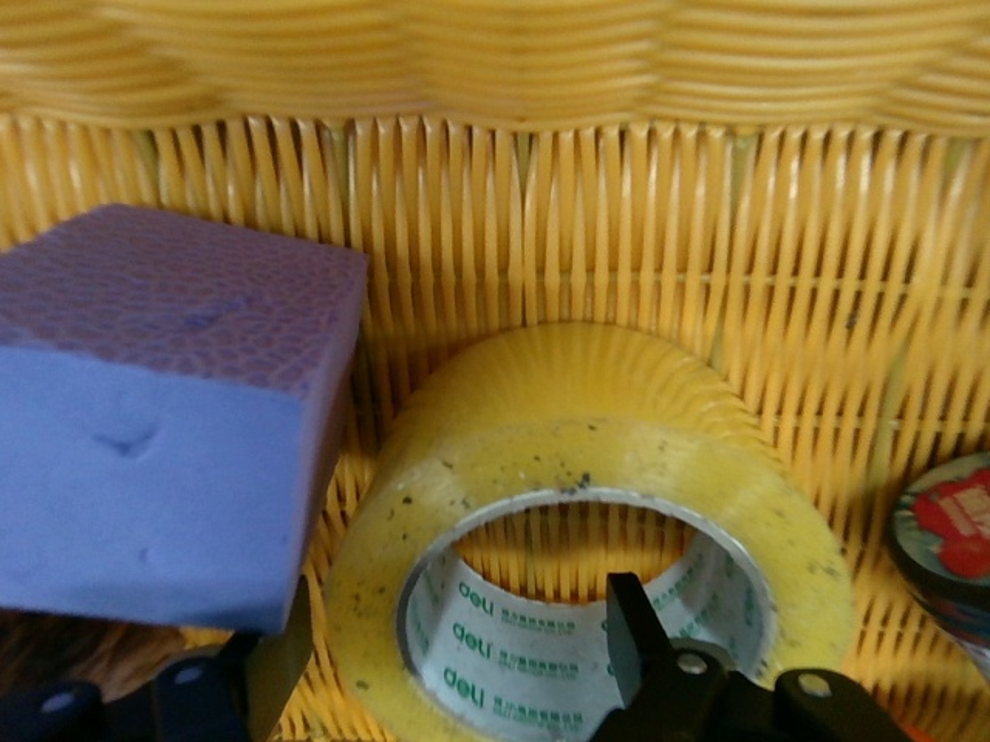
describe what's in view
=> A roll of clear yellowish tape, a purple block and part of a round dark container with a red and green top sit against a yellow woven surface, with black gripper parts at the bottom.
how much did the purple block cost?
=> Can't tell its price from a photo.
Is the small dark can at (950, 540) located at the right of the gripper, in this picture?
=> yes
Up or down in my own frame, to aim at the small dark can at (950, 540)?
=> up
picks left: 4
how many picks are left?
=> 4 picks
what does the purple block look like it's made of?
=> It looks like foam.
pointing at the tape at (590, 450): required horizontal and vertical move
Answer in mm.
=> right: 27, up: 52
